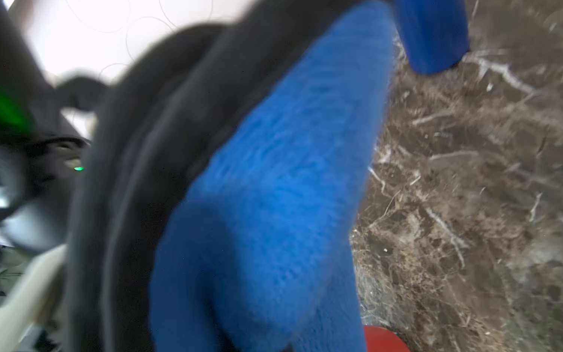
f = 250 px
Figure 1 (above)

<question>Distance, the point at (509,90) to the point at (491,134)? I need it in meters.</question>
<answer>0.049 m.</answer>
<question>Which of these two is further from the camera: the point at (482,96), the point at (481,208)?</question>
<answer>The point at (482,96).</answer>
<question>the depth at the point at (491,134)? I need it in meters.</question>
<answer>0.276 m.</answer>
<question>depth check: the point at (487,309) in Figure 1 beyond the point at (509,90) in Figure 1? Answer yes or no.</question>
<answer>No.</answer>
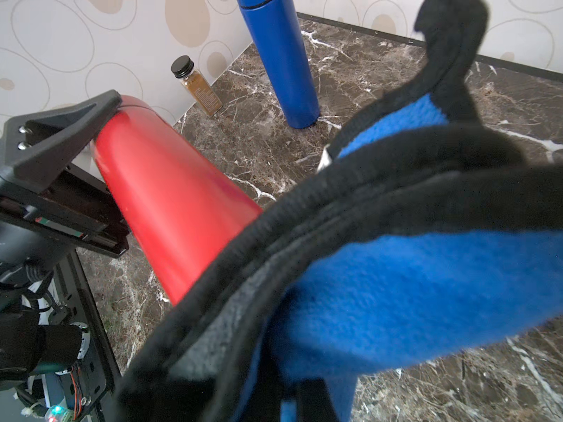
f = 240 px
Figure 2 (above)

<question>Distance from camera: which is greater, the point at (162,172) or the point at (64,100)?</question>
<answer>The point at (64,100).</answer>
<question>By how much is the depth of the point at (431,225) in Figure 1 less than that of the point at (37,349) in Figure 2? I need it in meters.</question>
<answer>0.071 m.</answer>
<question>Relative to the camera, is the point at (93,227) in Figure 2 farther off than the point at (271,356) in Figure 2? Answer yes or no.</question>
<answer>Yes.</answer>
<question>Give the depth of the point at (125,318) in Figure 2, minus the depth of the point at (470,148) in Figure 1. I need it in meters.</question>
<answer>0.124 m.</answer>
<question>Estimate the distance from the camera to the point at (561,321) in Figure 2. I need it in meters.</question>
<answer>0.226 m.</answer>
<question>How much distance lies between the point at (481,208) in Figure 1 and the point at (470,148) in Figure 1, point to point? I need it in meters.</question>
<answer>0.062 m.</answer>
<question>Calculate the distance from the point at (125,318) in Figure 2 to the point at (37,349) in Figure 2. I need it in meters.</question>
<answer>0.103 m.</answer>
